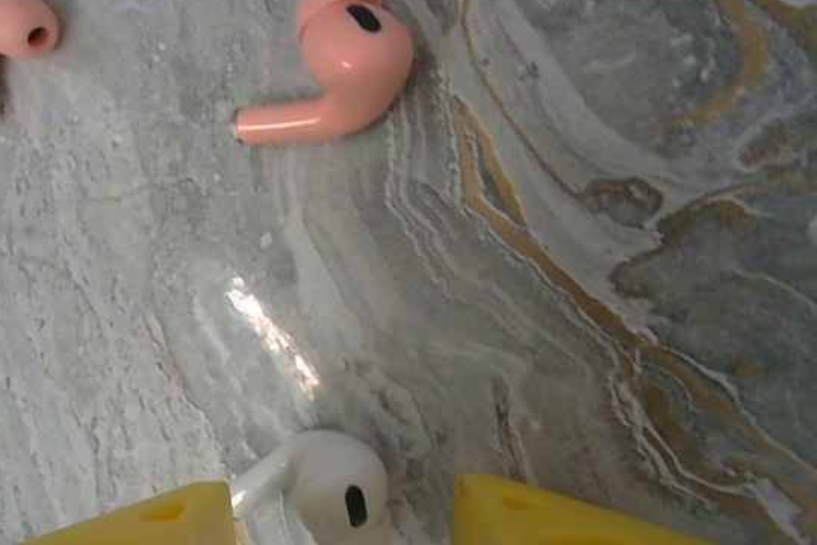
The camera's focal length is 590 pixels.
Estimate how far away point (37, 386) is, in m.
0.129
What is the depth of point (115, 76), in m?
0.113
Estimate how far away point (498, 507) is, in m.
0.078
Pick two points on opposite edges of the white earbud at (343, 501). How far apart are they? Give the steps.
Real size ~ 2.5 cm
Edges: (259, 461), (390, 524)
Size in the image = sqrt((390 - 259)**2 + (524 - 461)**2) = 145 px
